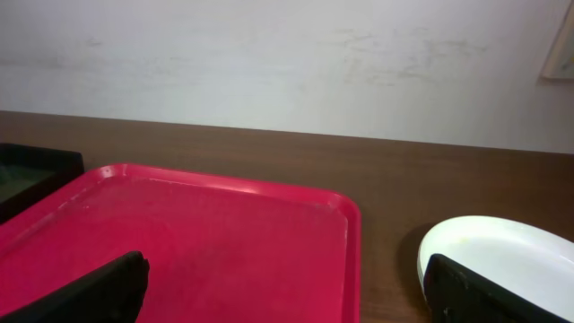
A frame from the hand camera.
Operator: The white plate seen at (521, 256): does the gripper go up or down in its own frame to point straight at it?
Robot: down
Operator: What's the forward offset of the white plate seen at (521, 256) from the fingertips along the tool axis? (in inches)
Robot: 6.9
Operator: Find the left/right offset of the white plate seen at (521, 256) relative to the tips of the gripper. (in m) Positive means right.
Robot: 0.259
